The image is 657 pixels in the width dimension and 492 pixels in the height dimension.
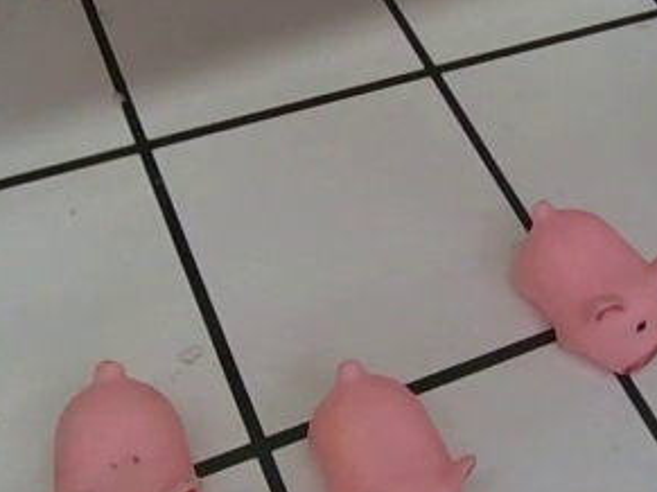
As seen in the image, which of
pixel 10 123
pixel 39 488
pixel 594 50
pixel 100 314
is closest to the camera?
pixel 39 488

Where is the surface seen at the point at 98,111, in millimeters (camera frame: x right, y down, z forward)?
(-71, -42, 277)

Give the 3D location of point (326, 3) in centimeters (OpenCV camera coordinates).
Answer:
(-0.1, -8.5, 31.1)

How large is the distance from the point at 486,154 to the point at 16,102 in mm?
147

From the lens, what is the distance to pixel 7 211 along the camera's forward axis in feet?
0.838

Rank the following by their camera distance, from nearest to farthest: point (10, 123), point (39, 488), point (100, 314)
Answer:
point (39, 488)
point (100, 314)
point (10, 123)

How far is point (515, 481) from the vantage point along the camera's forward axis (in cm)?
22.8

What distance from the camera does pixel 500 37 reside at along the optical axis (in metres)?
0.311

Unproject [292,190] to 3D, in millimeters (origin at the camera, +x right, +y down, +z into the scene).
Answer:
(-11, -17, 269)

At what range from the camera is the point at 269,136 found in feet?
0.913

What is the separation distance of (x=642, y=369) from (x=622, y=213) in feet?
0.173

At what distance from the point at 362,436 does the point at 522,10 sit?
18.4cm

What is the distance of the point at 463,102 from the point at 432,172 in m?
0.032

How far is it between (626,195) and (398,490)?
13.4 centimetres

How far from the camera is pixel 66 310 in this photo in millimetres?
241

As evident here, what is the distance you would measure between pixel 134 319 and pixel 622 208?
152mm

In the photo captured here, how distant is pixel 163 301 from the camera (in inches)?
9.65

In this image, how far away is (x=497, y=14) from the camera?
317mm

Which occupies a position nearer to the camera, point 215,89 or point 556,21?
point 215,89

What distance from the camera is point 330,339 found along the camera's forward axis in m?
0.244

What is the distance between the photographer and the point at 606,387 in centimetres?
24.5

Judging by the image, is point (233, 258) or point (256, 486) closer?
point (256, 486)
